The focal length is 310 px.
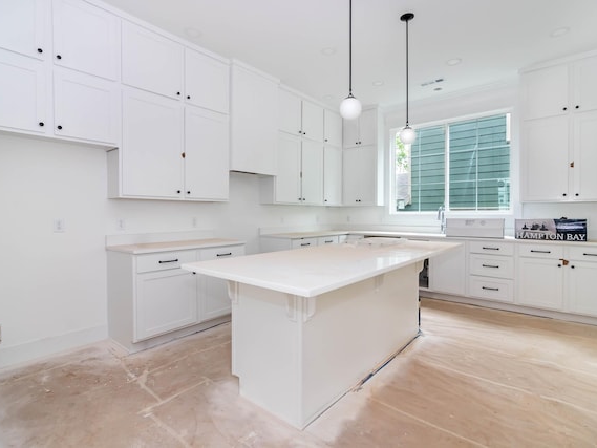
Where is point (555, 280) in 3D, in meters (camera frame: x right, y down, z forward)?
(2.77, 0.61, 3.31)

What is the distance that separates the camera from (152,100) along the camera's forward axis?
114 inches

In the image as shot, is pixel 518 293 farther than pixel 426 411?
Yes

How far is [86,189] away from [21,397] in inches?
63.6

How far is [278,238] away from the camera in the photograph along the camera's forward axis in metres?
4.10

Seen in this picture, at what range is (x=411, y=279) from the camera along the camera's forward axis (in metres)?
2.85

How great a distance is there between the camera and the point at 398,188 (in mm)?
5140

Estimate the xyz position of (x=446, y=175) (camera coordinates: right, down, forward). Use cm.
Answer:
(221, -72, 462)

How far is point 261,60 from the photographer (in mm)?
3514

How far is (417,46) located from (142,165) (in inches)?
116

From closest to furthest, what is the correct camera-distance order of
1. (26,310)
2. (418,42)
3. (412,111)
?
1. (26,310)
2. (418,42)
3. (412,111)

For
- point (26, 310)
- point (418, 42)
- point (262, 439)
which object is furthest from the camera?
point (418, 42)

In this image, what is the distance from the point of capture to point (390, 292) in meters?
2.50

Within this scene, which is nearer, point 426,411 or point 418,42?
point 426,411

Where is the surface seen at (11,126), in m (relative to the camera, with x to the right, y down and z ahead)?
(-1.98, -0.67, 2.20)

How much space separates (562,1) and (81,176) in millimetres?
4273

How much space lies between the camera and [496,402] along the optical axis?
74.8 inches

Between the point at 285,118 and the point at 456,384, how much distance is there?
3566 millimetres

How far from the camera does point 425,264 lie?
4266 mm

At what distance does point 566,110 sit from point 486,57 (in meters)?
1.07

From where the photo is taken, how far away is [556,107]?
3.46 metres

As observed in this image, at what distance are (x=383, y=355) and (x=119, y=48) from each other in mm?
3318

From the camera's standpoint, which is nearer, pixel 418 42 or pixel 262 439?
pixel 262 439
